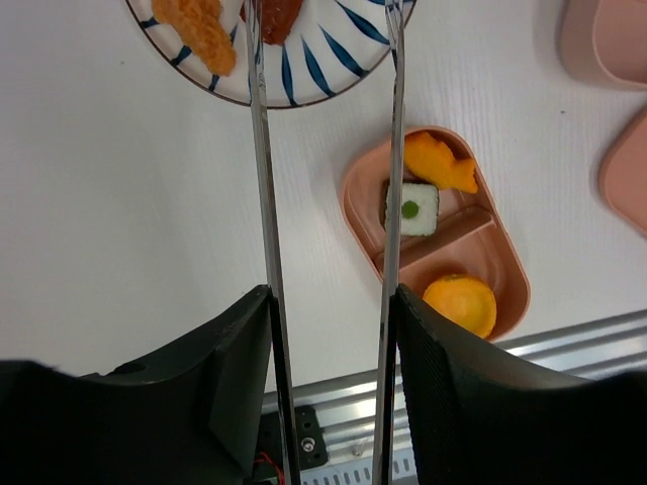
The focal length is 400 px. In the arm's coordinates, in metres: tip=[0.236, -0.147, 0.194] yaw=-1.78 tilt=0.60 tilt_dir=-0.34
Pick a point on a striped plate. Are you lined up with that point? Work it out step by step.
Striped plate: at (338, 42)
Where the gripper would land if lowered vertically: (314, 207)
Error right in the image ≈ 0.018 m
Error up in the image ≈ 0.120 m
Image right, in the arm's axes = (cos(yaw), sin(yaw)) = (cos(-1.78), sin(-1.78)) = (-0.208, -0.978)
Image up, in the arm's axes = (-sin(yaw), cos(yaw)) = (0.978, -0.208)
Move = error right × image right + error up × image up = 0.018 × (-0.208, -0.978) + 0.120 × (0.978, -0.208) = (0.114, -0.043) m
Goal = tip + move = (0.236, -0.147) + (0.114, -0.043) = (0.350, -0.190) m
Length of the move = √(0.114² + (-0.043)²) = 0.122 m
Lined up (within 0.02 m)? 0.122 ≥ 0.02, so no
